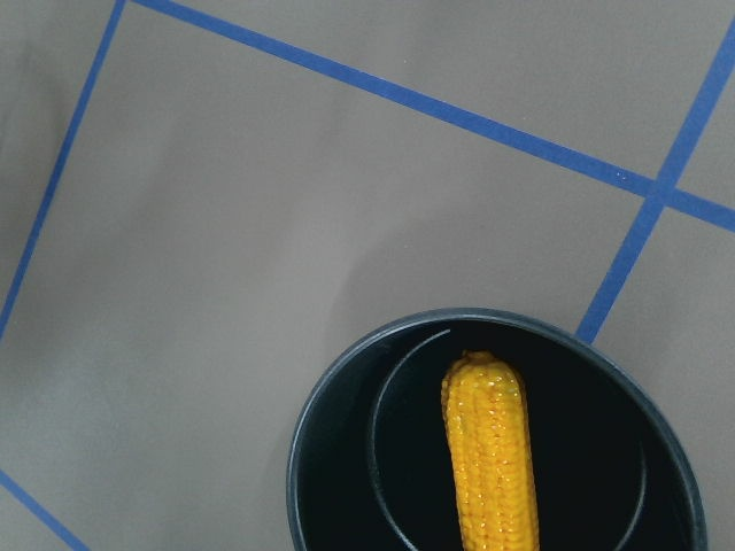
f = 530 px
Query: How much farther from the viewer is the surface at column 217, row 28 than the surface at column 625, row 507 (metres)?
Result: 0.101m
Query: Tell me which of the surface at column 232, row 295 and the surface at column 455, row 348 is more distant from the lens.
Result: the surface at column 232, row 295
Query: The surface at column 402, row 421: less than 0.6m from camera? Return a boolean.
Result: true
